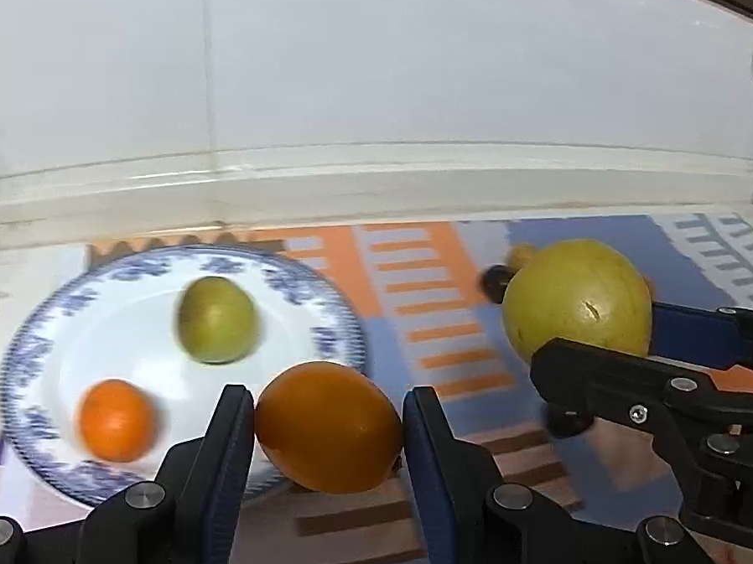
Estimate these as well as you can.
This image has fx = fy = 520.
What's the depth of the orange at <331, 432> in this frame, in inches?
4.4
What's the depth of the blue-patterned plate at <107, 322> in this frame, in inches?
12.5
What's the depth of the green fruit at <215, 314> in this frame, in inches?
10.7
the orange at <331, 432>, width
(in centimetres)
3.6
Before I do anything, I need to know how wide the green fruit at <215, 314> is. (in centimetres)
4.6
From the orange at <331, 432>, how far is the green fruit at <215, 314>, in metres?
0.173
